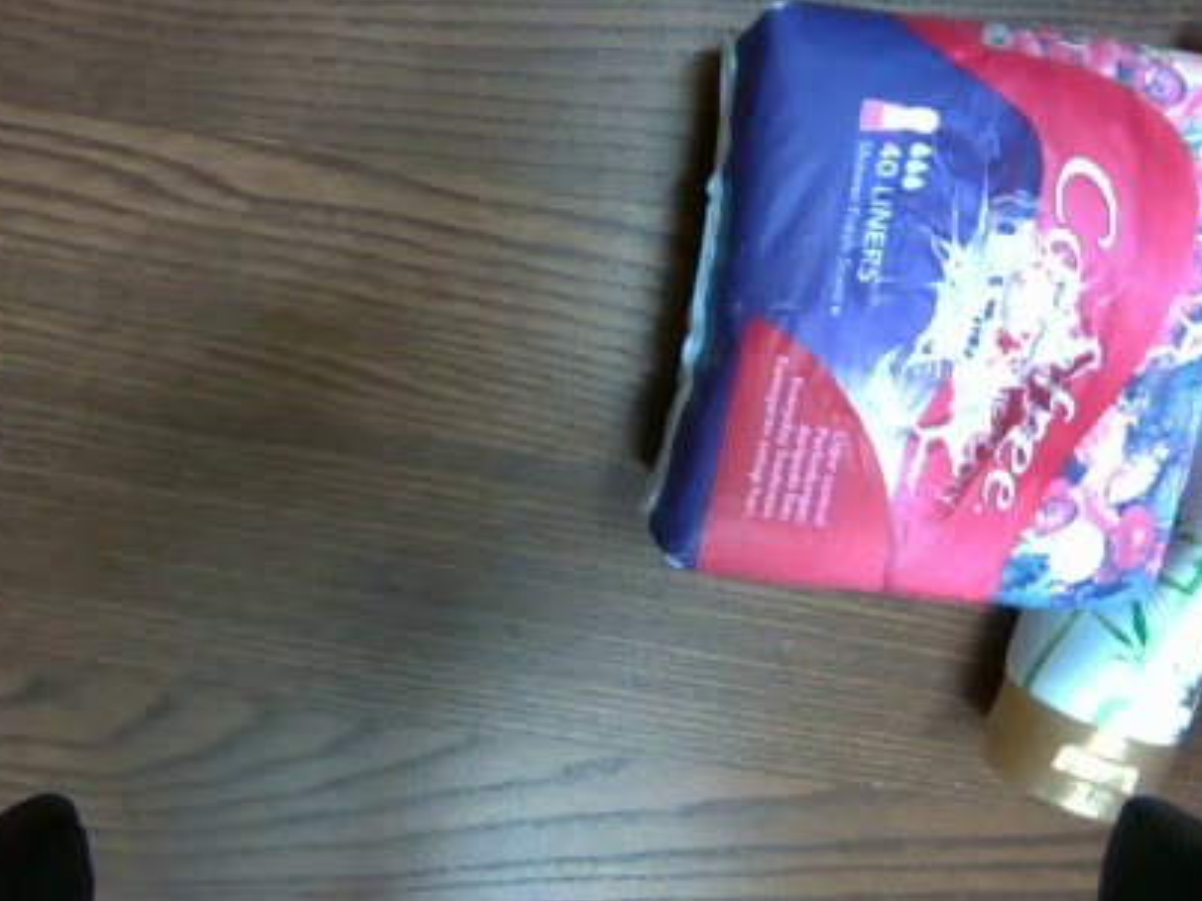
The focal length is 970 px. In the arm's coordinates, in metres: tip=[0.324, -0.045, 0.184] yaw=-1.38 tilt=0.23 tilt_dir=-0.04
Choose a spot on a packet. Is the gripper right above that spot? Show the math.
Packet: at (986, 191)
Where the gripper would land: (540, 473)
Gap right in the picture ≈ 0.096 m
Gap up in the picture ≈ 0.075 m
Picture right, in the arm's axes = (cos(yaw), sin(yaw)) = (cos(-1.38), sin(-1.38)) = (0.190, -0.982)
Picture up, in the arm's axes = (-sin(yaw), cos(yaw)) = (0.982, 0.190)
Move = gap right × picture right + gap up × picture up = 0.096 × (0.190, -0.982) + 0.075 × (0.982, 0.190) = (0.092, -0.080) m
New position = tip + move = (0.324, -0.045) + (0.092, -0.080) = (0.416, -0.125) m
Distance to move = √(0.092² + (-0.080)²) = 0.122 m
Lined up (within 0.02 m)? 0.122 ≥ 0.02, so no
